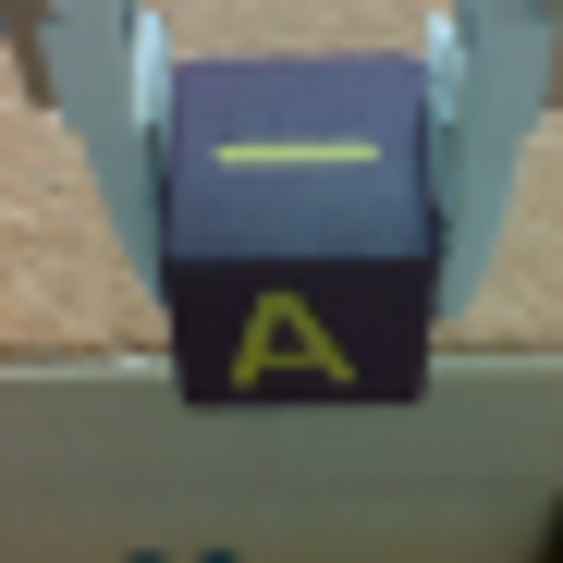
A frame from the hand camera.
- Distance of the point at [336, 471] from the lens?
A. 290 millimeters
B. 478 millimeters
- A
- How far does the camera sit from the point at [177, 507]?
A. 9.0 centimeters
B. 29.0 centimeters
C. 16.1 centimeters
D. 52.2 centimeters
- B
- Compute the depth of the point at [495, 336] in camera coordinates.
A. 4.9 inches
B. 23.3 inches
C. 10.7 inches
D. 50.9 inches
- C
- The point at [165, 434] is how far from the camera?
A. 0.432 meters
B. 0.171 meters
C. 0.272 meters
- C
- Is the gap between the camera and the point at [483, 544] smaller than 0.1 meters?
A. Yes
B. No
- B
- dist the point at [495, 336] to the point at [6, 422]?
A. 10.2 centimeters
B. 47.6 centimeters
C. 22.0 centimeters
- A
